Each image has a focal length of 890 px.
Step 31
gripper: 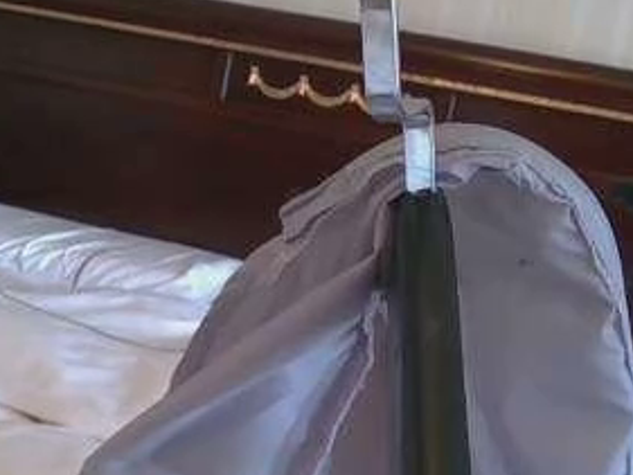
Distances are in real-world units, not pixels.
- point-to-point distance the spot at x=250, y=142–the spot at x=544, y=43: 0.64 metres
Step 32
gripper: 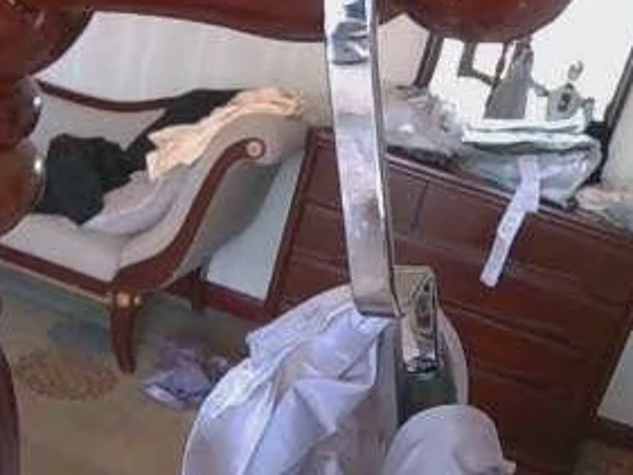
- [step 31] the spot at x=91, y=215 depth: 2.05 metres
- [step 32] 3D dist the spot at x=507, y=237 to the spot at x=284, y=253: 0.74 metres
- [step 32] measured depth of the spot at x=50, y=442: 2.41 metres
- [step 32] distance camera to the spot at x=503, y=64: 3.12 metres
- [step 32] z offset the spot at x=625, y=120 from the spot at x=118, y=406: 0.43 metres
